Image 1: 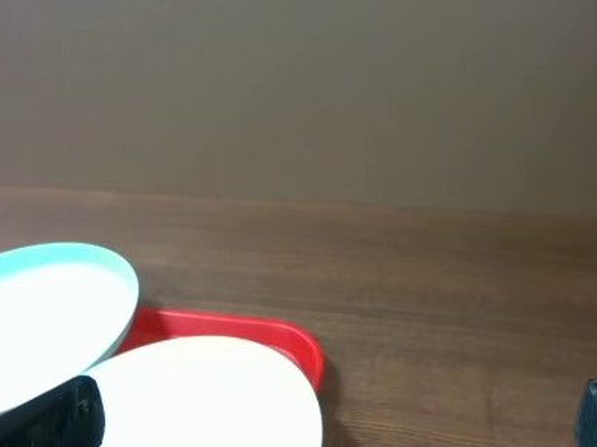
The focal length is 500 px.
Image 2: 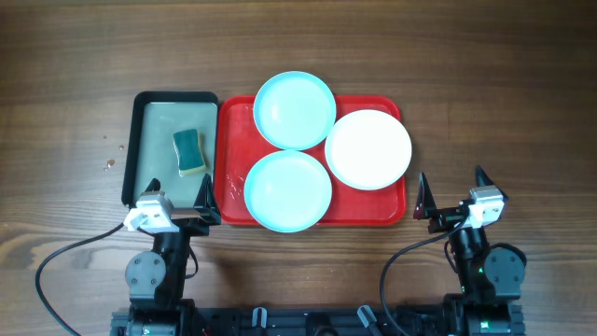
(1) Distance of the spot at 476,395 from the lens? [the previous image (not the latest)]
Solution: 33.4 centimeters
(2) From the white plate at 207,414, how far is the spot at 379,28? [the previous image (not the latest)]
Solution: 41.5 centimeters
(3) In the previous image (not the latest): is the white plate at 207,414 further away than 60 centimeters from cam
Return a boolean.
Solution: false
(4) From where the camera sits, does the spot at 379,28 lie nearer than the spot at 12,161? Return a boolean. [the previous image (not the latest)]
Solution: true
